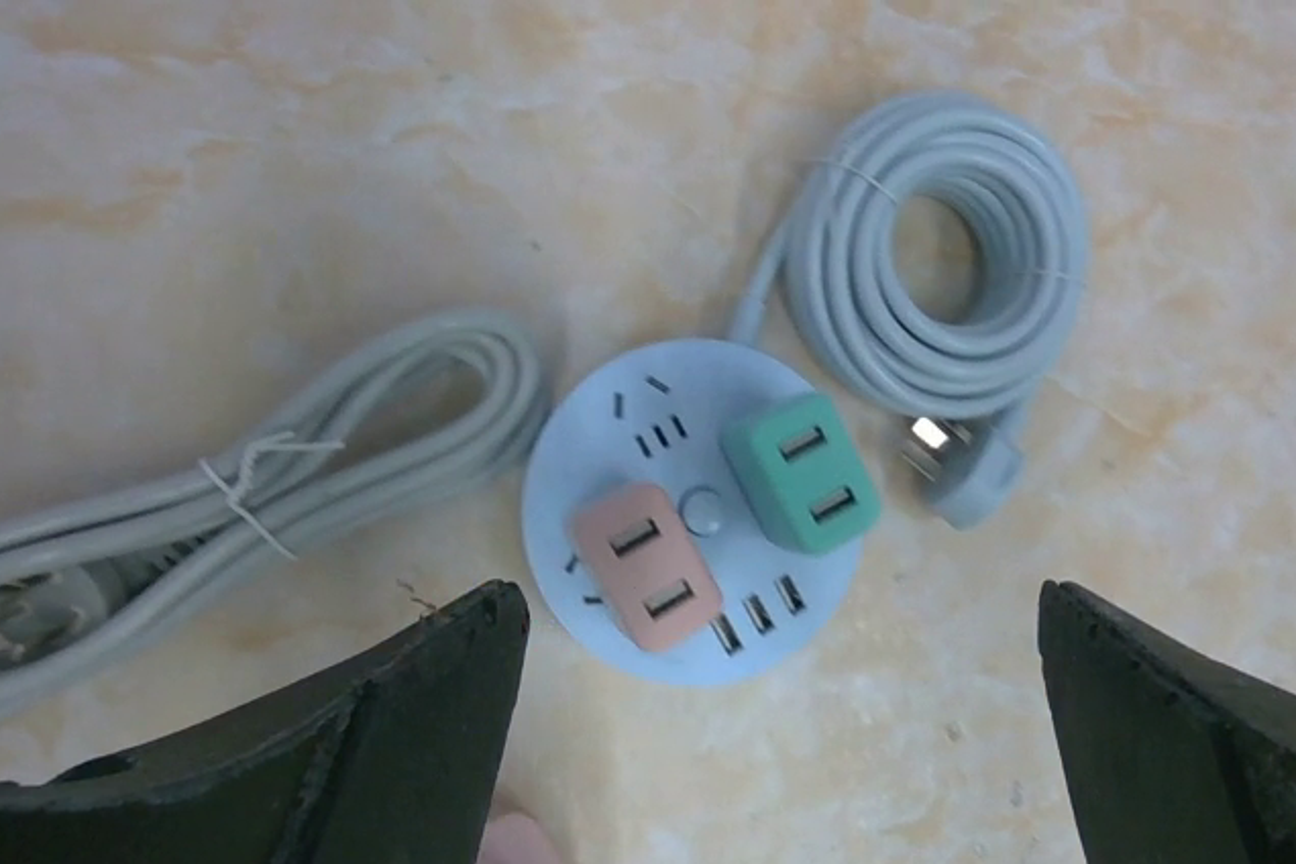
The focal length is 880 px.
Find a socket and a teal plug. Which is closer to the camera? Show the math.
Socket: at (636, 426), depth ≈ 26.7 cm
Teal plug: at (793, 457), depth ≈ 23.0 cm
Depths: 23.0 < 26.7
Closer to the camera: teal plug
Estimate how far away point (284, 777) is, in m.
0.076
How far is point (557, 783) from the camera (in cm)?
28.8
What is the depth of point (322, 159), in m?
0.268
